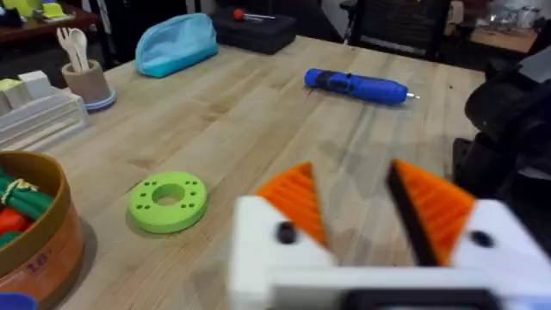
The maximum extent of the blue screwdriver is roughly 236 millimeters.
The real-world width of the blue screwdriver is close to 45 millimeters.
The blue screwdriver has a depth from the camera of 618 millimeters.
